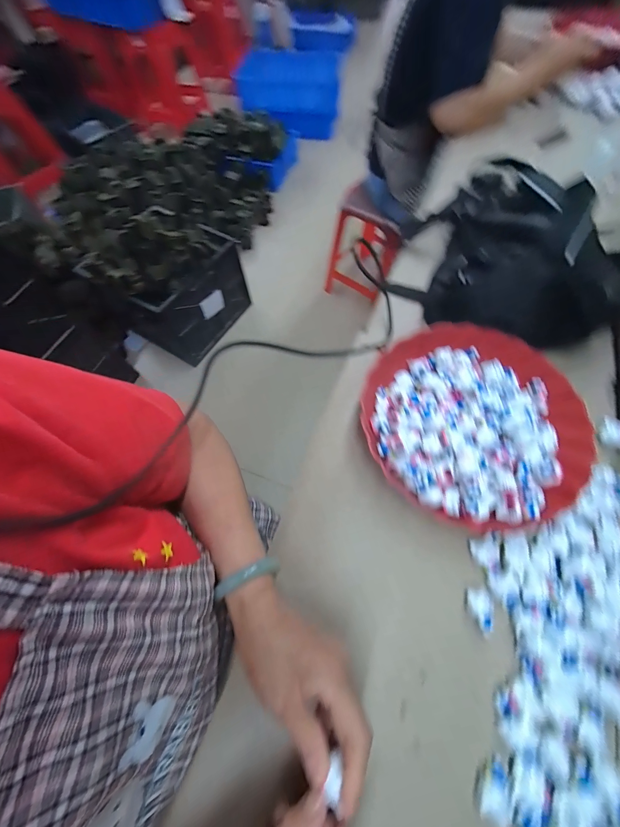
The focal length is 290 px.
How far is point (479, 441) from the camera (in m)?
0.316
